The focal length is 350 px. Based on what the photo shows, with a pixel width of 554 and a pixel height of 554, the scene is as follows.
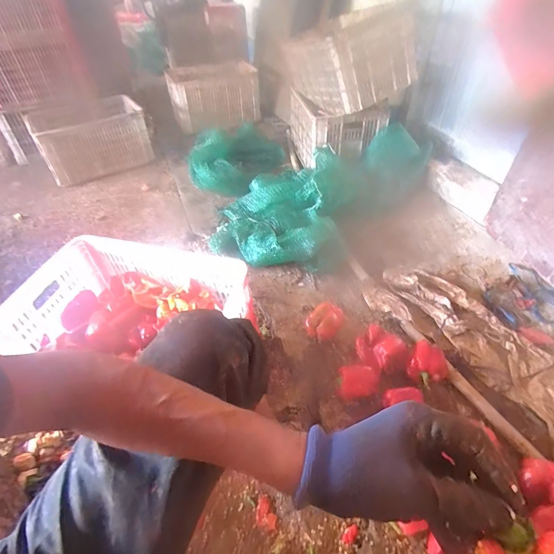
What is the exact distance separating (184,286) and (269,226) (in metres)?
0.53

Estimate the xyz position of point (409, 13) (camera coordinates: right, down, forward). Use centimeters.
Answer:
(46.4, -92.2, 122.1)

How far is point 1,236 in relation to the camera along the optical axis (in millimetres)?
1562

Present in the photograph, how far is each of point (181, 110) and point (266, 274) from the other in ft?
5.15

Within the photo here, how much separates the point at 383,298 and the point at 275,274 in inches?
14.62

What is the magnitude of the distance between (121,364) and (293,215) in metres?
1.10

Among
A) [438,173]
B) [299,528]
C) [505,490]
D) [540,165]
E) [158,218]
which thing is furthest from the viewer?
[438,173]

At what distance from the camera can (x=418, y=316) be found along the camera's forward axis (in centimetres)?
104.3

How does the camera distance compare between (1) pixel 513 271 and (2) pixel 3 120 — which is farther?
(2) pixel 3 120

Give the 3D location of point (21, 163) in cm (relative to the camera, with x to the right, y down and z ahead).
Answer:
(-161.4, -71.7, 219.6)

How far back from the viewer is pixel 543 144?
42.06 inches

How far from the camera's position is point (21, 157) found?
2.16 m

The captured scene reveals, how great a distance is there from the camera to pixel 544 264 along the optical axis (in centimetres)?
114.3

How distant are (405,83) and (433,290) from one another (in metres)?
0.95

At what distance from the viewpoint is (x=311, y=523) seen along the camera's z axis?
0.68 metres

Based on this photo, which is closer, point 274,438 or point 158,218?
point 274,438

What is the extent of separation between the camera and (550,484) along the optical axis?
65.4 cm

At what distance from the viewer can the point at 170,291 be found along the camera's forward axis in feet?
3.02

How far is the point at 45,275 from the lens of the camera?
2.921 feet

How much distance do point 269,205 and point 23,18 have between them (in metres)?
1.61

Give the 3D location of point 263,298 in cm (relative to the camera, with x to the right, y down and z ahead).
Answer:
(-4.3, 7.0, 111.2)

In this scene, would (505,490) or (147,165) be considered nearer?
(505,490)

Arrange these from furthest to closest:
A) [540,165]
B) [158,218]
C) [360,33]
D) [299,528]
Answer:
[158,218]
[360,33]
[540,165]
[299,528]
